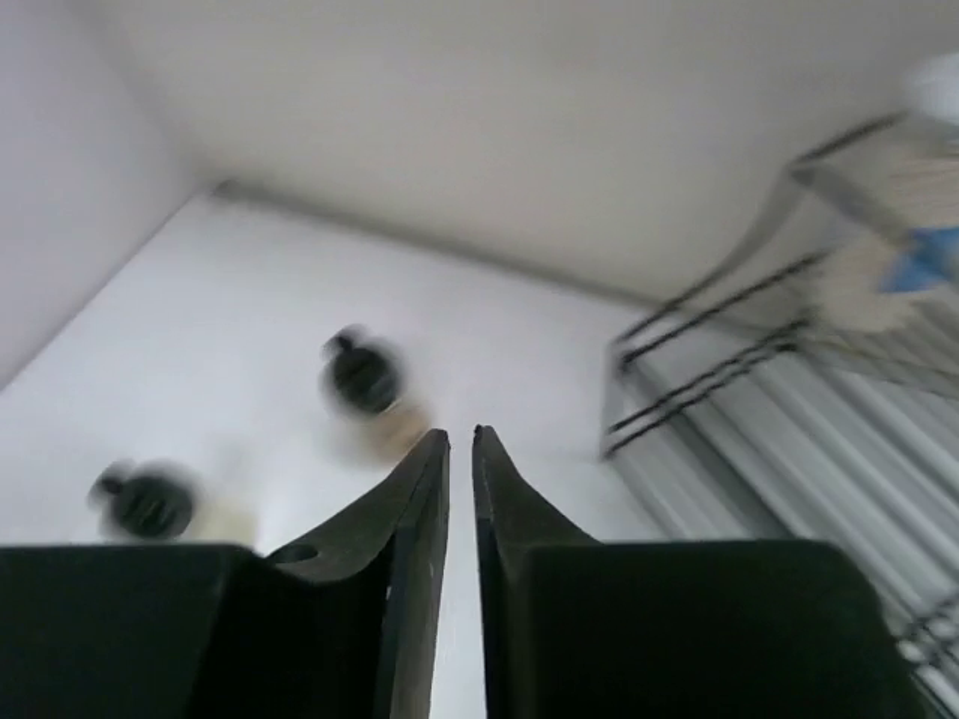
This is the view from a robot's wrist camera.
Q1. Give me the side offset to the rack at pixel (x=797, y=426), measured from the fingertips.
A1. 267 mm to the right.

Q2. camera to the rack at pixel (x=797, y=426) distance pls
A2. 486 mm.

